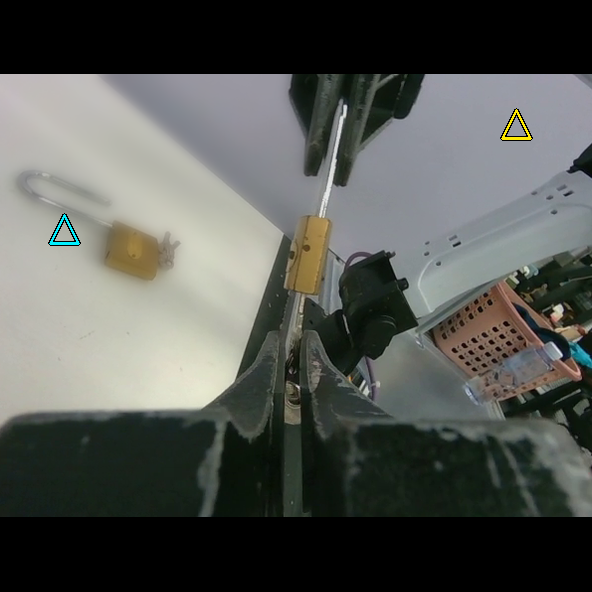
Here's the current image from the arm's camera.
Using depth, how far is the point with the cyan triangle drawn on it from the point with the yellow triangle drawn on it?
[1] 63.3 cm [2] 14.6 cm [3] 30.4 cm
[1] 63.3 cm

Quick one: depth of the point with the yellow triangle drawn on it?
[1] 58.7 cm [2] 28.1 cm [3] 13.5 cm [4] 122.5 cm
[1] 58.7 cm

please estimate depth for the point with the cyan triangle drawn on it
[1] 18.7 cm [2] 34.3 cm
[2] 34.3 cm

